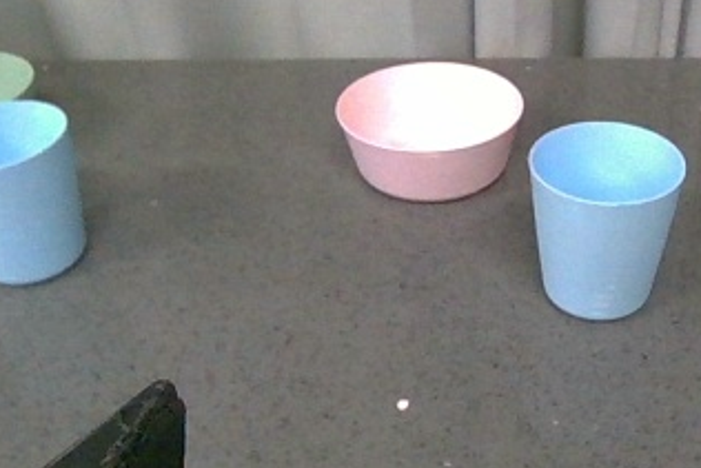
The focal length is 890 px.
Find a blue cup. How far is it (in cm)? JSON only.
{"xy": [608, 180], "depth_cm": 48.0}
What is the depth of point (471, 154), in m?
0.540
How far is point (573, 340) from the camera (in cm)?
45.4
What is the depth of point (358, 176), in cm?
59.1
